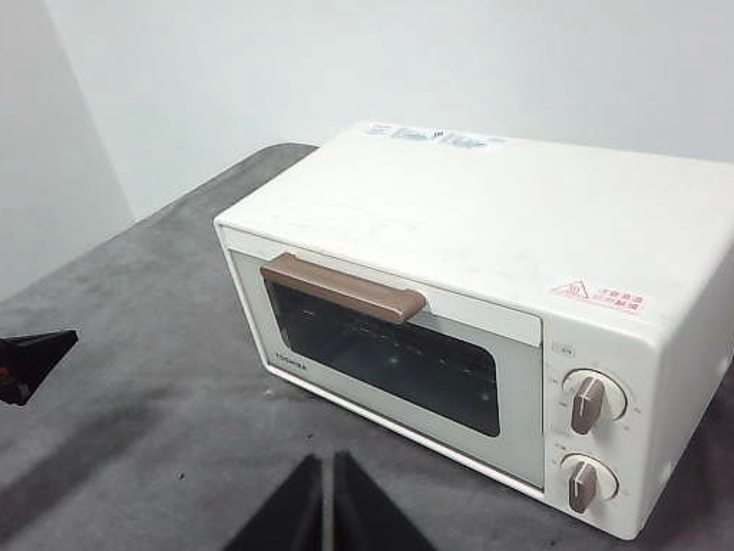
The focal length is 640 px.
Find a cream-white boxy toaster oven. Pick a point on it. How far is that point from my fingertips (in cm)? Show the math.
Where the fingertips would meet: pixel (329, 474), depth ≈ 12.3 cm
Cream-white boxy toaster oven: pixel (523, 303), depth ≈ 37.8 cm
Ahead = object depth - fingertip depth = 37.8 - 12.3 = 25.5 cm
Right of the fingertips ≈ 11.6 cm
Down from the fingertips ≈ -3.9 cm
Straight-line distance = sqrt(ahead^2 + right^2 + down^2) = sqrt(25.5^2 + 11.6^2 + (-3.9)^2) = 28.3 cm
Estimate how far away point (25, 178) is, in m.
1.563
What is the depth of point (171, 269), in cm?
90.4
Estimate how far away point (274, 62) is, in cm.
108.6
